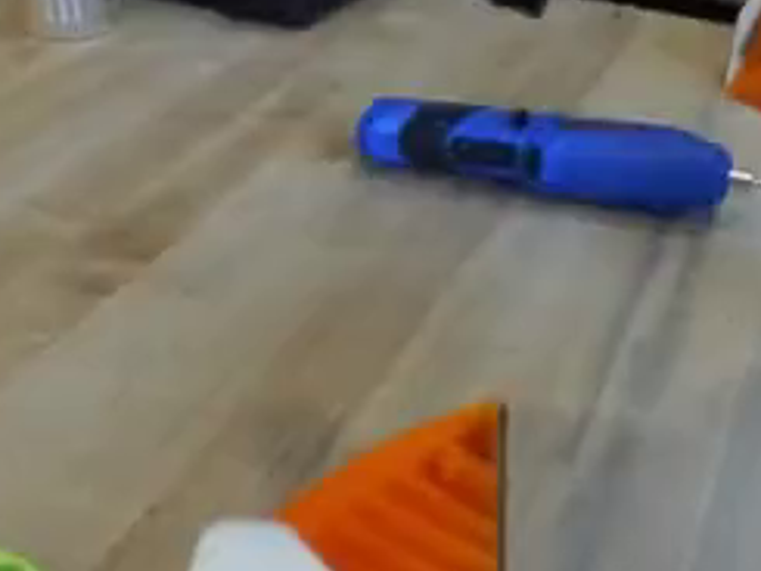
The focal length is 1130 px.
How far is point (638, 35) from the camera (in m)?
0.859
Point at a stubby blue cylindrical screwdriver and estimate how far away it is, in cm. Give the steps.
Location: (545, 153)
Edges: (549, 196), (559, 116)
Span in the image = sqrt((559 - 549)^2 + (196 - 116)^2) = 81 px
True span: about 4.3 cm
Depth = focal length * true span / span in the image = 1130 * 4.3 / 81 = 60.0 cm
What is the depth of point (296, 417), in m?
0.454
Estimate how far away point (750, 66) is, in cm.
19.1
